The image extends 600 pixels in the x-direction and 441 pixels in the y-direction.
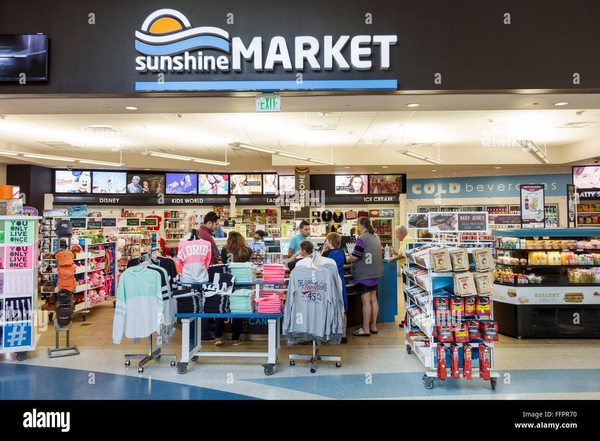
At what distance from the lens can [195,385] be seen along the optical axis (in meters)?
4.16

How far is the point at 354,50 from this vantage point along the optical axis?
4605mm

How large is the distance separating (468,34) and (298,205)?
22.6 feet

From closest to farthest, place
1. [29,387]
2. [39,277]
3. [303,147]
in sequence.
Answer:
[29,387], [39,277], [303,147]

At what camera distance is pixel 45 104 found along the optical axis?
514cm

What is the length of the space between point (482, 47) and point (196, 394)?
5.13 metres

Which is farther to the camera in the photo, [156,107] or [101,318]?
[101,318]

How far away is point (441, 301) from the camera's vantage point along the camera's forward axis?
4.03 m

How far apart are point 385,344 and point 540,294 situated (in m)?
2.48

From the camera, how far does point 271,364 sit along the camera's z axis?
446 centimetres

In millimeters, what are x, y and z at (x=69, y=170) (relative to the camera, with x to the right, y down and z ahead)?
(-7619, -1640, 12578)

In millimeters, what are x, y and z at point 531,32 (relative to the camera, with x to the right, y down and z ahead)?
(2799, -2276, 4594)

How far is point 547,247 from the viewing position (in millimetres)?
5777

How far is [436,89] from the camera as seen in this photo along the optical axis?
4.62m

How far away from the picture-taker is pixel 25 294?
16.7 ft

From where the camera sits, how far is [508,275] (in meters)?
5.83

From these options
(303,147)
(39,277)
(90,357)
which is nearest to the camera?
(90,357)

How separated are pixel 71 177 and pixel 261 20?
10.7 meters

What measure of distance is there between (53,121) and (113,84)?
448 centimetres

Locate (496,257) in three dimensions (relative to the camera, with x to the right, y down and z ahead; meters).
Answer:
(3.18, 0.59, 6.14)

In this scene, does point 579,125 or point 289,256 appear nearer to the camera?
point 289,256

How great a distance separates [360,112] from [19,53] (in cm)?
527

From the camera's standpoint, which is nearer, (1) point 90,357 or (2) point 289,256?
(1) point 90,357
